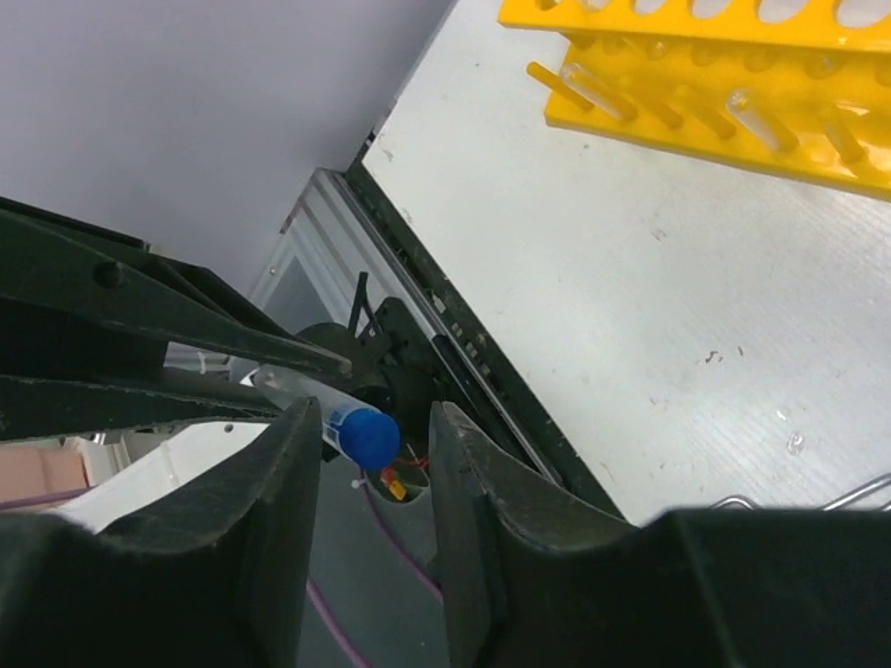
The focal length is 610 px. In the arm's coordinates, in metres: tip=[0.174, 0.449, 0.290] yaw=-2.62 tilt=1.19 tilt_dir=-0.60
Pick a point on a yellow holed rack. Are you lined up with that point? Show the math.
Yellow holed rack: pixel (836, 107)
Where the gripper would land if lowered straight down: (745, 407)
Error right in the picture ≈ 0.057 m
Error up in the picture ≈ 0.152 m
Picture right, in the arm's axes = (cos(yaw), sin(yaw)) = (cos(-2.62), sin(-2.62)) = (-0.867, -0.498)
Picture up, in the arm's axes = (-sin(yaw), cos(yaw)) = (0.498, -0.867)
Move = error right · picture right + error up · picture up = 0.057 · (-0.867, -0.498) + 0.152 · (0.498, -0.867) = (0.026, -0.160) m
Target = tip + move = (0.174, 0.449) + (0.026, -0.160) = (0.200, 0.289) m
Length of the move = √(0.026² + (-0.160)²) = 0.162 m
Lined up (within 0.02 m)? 0.162 ≥ 0.02, so no
